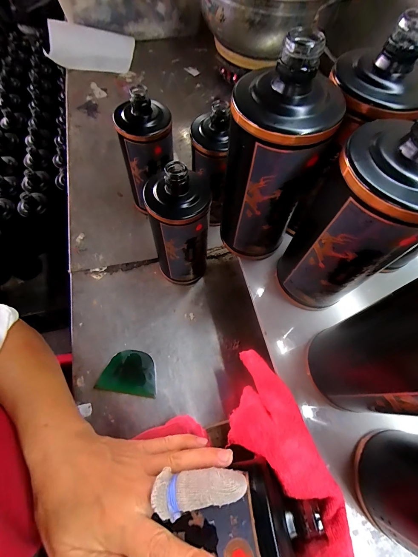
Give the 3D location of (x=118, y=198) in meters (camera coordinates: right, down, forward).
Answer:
(-0.179, -0.160, 0.494)

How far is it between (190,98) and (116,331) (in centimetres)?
63.1

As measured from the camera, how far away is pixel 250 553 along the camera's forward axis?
165mm

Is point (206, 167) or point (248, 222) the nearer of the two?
point (248, 222)

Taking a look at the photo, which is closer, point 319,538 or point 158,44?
point 319,538

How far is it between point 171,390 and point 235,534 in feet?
0.63

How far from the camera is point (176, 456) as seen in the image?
21.1 cm

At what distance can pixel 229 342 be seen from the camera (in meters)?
0.38

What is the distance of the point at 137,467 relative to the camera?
0.673 feet

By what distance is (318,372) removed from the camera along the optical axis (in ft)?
0.78

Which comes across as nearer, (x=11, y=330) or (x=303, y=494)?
(x=303, y=494)

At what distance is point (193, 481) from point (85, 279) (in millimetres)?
337

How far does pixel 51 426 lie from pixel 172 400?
15.5 cm

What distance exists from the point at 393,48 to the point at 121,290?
1.325 ft

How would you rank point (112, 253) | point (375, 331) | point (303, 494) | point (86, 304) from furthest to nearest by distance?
point (112, 253)
point (86, 304)
point (303, 494)
point (375, 331)

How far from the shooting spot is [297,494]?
193 millimetres

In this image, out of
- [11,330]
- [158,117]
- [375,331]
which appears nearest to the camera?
[375,331]

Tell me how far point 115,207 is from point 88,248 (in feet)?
0.34

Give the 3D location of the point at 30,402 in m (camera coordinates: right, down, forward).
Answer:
(-0.173, 0.120, 0.240)

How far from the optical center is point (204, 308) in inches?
15.83

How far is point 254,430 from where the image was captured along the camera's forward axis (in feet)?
0.78

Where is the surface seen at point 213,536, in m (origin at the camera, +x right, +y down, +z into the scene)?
(0.003, 0.180, 0.173)

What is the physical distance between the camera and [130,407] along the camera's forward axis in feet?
1.10
